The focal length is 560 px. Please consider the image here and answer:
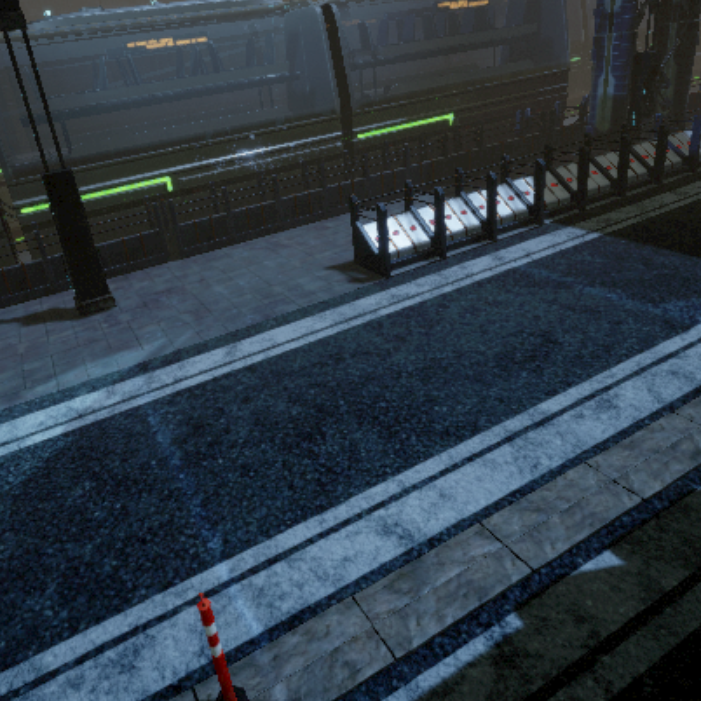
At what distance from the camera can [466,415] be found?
6.22 metres

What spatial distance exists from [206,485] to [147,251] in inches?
278

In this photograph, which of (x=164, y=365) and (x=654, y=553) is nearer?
(x=654, y=553)

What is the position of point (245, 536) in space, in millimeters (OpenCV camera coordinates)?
(-944, 1583, 4987)

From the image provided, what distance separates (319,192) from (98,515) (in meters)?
9.19

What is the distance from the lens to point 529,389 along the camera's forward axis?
6553 millimetres

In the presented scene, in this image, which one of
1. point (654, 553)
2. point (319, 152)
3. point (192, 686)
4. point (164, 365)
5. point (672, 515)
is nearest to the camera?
point (192, 686)

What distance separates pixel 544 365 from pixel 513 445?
156 centimetres

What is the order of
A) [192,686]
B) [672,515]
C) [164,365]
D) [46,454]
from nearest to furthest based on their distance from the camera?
[192,686]
[672,515]
[46,454]
[164,365]

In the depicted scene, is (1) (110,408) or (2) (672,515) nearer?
(2) (672,515)

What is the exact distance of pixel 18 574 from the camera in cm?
475

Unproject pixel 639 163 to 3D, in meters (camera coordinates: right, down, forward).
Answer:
(6.32, -4.23, 12.78)

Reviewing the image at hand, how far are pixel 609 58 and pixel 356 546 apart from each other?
1521cm

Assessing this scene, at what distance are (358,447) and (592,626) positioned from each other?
2446 millimetres

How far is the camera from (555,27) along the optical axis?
1693 cm

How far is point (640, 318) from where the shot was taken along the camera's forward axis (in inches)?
305

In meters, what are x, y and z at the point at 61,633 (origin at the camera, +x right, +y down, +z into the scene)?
(-2.20, 2.12, 4.27)

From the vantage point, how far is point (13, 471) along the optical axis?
232 inches

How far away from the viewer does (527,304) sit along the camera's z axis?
8.34m

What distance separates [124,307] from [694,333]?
27.7 ft

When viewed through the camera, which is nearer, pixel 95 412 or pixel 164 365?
pixel 95 412

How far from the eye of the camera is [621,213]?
11.3 metres

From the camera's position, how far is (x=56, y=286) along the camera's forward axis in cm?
1035
